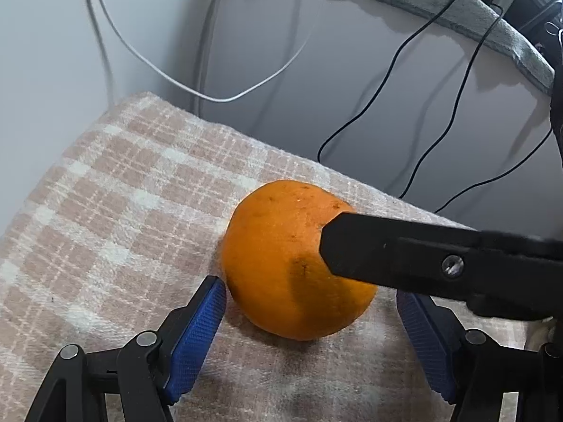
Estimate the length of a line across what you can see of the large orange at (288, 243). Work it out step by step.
Real size ≈ 6.8 cm
Opposite edges: (271, 183), (316, 338)
Size in pixels = √((316 − 271)² + (338 − 183)²) = 161 px
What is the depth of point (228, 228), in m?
0.119
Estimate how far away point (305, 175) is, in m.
0.211
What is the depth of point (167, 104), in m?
0.201
